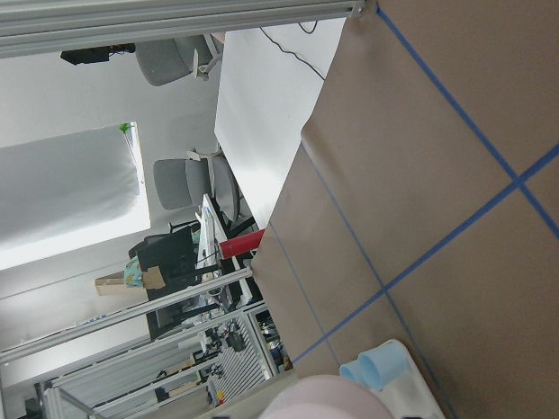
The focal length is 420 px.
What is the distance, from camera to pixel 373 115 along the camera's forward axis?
0.745 meters

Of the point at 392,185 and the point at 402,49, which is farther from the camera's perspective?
the point at 392,185

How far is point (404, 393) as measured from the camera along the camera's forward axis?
896 millimetres

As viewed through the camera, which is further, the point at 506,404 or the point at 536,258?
the point at 506,404

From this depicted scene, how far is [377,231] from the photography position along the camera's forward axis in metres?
0.828

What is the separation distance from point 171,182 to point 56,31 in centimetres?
286.2

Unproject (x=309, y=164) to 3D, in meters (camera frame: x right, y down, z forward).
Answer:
(0.072, -0.108, 1.007)

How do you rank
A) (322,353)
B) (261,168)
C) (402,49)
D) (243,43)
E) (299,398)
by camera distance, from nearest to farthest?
(299,398) < (402,49) < (322,353) < (243,43) < (261,168)

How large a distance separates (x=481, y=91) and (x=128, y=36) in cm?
46.8

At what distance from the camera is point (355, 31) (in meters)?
0.722

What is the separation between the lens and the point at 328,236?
40.20 inches

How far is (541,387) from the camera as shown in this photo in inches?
22.81

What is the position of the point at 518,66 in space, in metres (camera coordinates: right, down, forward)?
(0.280, -0.167, 0.485)

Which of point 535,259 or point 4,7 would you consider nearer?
point 4,7

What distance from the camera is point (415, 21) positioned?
60.1 cm

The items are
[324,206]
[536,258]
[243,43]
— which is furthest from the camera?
[243,43]

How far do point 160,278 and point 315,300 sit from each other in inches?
56.91

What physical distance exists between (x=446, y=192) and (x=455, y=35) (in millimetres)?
225

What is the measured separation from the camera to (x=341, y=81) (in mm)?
799

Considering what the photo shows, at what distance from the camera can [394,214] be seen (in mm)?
767

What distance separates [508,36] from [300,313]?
39.96 inches

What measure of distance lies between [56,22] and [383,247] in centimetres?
65.0

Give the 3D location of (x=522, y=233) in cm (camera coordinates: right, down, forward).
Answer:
(31.7, 3.1, 54.1)
